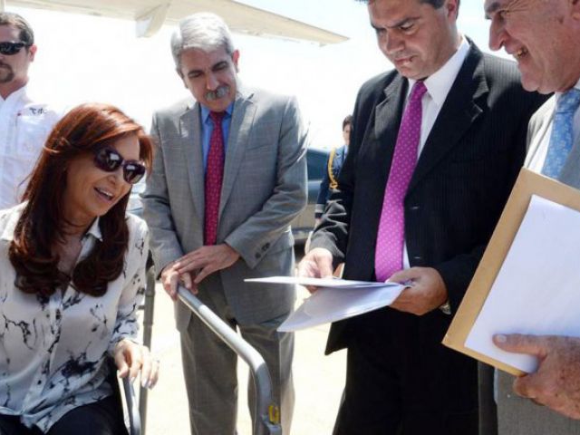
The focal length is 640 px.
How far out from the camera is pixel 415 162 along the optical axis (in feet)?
6.71

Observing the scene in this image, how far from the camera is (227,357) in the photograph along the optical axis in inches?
114

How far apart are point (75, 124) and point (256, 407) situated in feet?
3.66

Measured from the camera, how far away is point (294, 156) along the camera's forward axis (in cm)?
285

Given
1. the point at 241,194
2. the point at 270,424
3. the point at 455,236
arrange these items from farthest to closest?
the point at 241,194 > the point at 455,236 > the point at 270,424

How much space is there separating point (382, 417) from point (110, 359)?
95 cm

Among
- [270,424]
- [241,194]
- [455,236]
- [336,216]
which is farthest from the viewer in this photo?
[241,194]

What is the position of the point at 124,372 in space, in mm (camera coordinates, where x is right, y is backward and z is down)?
(-520, -2008, 486)

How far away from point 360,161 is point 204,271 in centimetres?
84

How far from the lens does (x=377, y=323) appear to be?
2143 mm

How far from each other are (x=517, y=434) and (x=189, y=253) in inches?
61.8

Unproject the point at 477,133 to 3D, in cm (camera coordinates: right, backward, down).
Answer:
(57, -195, -26)

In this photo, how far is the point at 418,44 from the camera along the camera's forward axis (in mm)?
1953

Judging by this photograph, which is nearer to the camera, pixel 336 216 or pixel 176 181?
pixel 336 216

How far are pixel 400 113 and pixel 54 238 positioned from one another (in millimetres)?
1227

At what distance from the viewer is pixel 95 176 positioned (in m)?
2.11

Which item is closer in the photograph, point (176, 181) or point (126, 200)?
point (126, 200)

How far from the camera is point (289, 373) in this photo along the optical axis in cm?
299

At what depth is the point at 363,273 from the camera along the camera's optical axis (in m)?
2.09

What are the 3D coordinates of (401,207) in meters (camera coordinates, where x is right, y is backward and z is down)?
(0.36, -2.03, -0.03)

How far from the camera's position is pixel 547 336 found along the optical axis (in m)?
1.21

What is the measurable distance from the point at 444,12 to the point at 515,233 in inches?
40.9

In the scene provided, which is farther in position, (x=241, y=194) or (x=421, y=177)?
(x=241, y=194)
